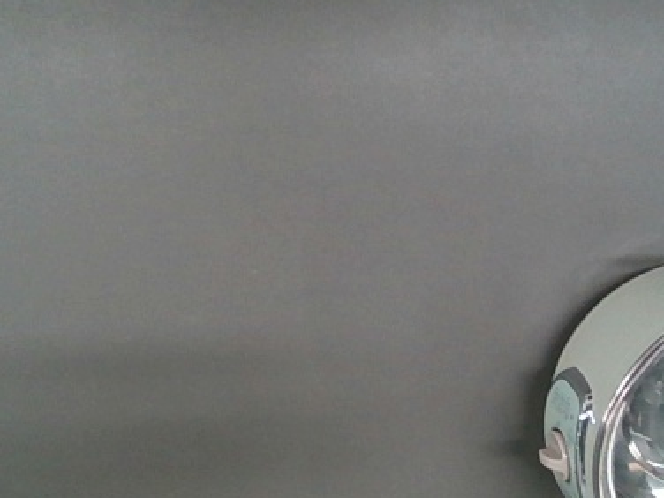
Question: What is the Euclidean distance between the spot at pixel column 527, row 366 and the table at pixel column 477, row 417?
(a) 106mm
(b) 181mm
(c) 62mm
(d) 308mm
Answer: c

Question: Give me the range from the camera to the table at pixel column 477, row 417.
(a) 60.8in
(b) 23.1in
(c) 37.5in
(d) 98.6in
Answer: b

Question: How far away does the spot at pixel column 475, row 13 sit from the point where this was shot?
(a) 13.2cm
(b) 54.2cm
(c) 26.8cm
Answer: b

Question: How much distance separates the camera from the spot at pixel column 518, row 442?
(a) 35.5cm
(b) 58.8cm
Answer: b

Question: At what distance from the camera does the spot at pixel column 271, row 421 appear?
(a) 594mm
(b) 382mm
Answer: a

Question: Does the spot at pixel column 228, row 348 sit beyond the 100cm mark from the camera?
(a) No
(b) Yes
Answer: a

